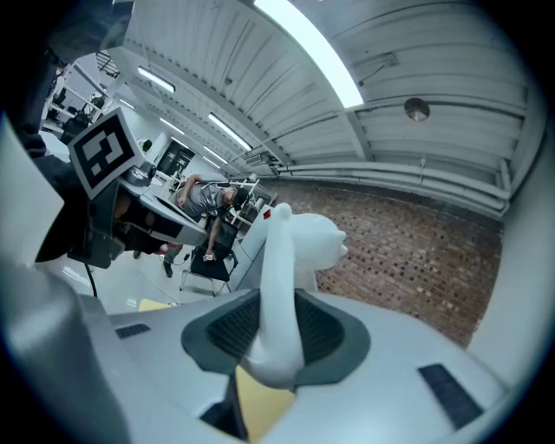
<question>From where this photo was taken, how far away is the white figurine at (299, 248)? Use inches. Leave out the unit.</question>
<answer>4.3</answer>
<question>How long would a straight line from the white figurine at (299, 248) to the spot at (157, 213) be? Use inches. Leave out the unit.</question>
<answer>5.7</answer>
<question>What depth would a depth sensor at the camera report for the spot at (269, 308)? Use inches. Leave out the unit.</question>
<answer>3.4</answer>
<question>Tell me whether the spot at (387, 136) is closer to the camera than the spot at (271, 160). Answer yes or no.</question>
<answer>yes</answer>
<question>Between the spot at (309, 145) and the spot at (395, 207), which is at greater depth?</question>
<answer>spot at (309, 145)</answer>
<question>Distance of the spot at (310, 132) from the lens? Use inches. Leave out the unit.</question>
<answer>69.8</answer>
